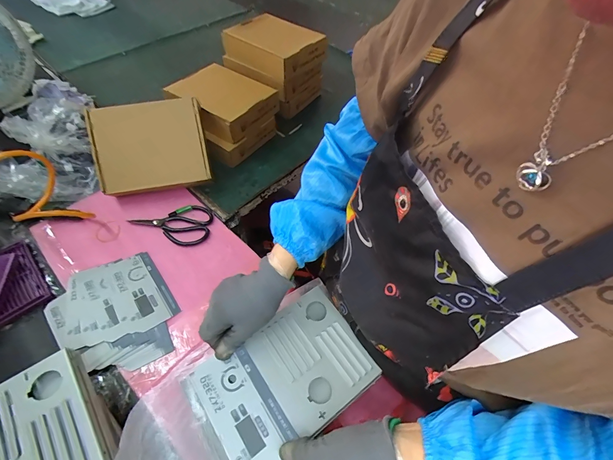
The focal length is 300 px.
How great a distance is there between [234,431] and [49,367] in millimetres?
236

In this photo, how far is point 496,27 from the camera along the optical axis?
0.542ft

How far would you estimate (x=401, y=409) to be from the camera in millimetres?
432

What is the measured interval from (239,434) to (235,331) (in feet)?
0.383

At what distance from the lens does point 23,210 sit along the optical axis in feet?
1.994

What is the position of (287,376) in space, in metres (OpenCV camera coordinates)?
(-0.025, 0.194, 0.399)

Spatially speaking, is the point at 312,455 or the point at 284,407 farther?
the point at 284,407

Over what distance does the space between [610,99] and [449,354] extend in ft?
0.587

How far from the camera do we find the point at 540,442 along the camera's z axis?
0.827 feet

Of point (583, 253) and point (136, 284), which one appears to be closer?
point (583, 253)

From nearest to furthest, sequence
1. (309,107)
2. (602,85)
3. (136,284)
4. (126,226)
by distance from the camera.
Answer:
(602,85)
(136,284)
(126,226)
(309,107)

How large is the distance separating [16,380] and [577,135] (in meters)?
0.550

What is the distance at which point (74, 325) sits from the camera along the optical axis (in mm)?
490

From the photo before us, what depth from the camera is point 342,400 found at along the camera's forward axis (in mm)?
387

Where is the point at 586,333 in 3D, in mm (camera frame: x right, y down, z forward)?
(146, 54, 158)

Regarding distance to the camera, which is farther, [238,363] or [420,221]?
[238,363]

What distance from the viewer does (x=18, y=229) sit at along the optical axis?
615 millimetres

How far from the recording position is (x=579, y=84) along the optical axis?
12.9 centimetres

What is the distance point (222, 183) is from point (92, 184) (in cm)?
27.5

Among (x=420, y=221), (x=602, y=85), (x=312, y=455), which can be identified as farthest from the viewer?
(x=312, y=455)

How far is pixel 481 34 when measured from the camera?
0.572 ft

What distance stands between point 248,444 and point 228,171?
54.5 centimetres

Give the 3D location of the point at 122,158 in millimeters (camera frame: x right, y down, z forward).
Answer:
(-522, -204, 859)
